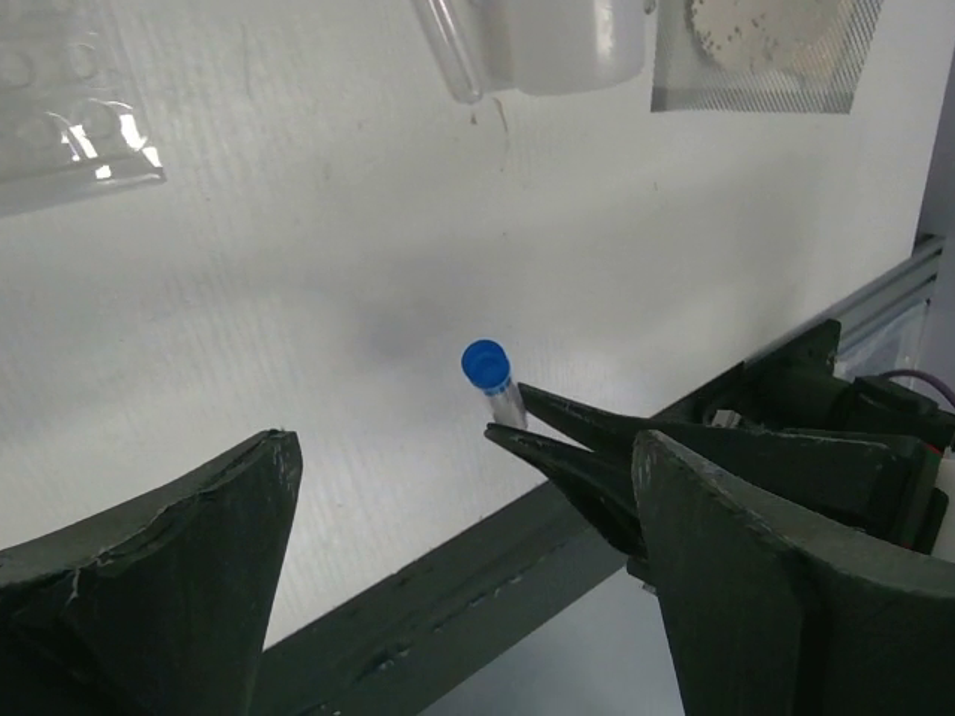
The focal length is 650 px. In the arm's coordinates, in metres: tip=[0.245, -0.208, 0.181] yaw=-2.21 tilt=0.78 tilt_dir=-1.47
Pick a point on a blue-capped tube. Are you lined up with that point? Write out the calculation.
Blue-capped tube: at (485, 361)
Where the gripper would land, going straight down: (242, 294)
Error right in the picture ≈ 0.025 m
Error up in the picture ≈ 0.006 m, after correcting for the viewing angle (in raw pixels, the point is below the landing spot)
Picture right, in the arm's axes = (cos(yaw), sin(yaw)) = (cos(-2.21), sin(-2.21)) = (-0.597, -0.803)
Picture up, in the arm's axes = (-sin(yaw), cos(yaw)) = (0.803, -0.597)
Move = error right × picture right + error up × picture up = 0.025 × (-0.597, -0.803) + 0.006 × (0.803, -0.597) = (-0.010, -0.024) m
New position = tip + move = (0.245, -0.208) + (-0.010, -0.024) = (0.235, -0.232) m
Length of the move = √((-0.010)² + (-0.024)²) = 0.026 m
Lined up (within 0.02 m)? 0.026 ≥ 0.02, so no
